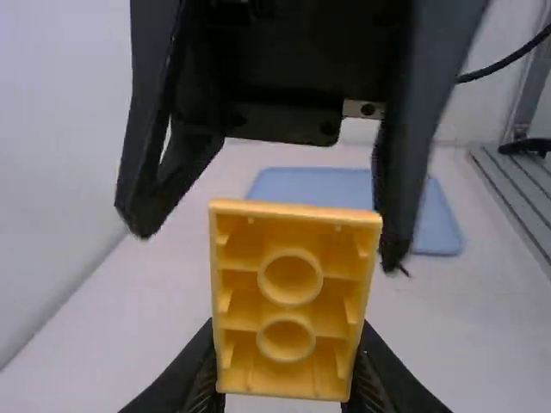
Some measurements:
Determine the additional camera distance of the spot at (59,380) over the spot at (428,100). about 29 centimetres
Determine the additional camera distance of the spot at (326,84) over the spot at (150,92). about 4 centimetres
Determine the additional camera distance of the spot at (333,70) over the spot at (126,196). about 4 centimetres
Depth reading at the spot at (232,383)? about 8 centimetres
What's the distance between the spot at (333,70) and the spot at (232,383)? about 11 centimetres
